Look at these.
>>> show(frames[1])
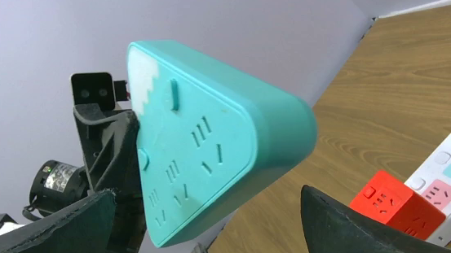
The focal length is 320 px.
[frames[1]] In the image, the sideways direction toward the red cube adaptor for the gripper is right.
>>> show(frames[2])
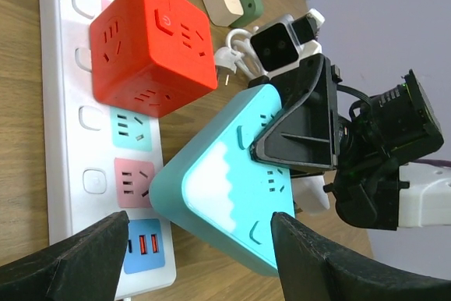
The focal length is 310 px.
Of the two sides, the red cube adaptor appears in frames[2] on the left.
